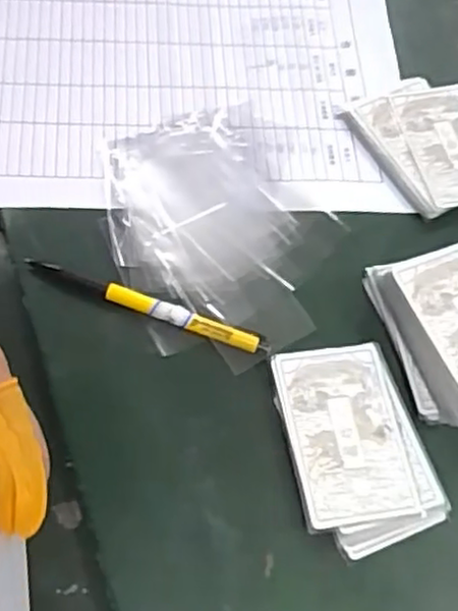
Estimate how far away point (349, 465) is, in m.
0.340
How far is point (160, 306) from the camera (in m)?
0.368
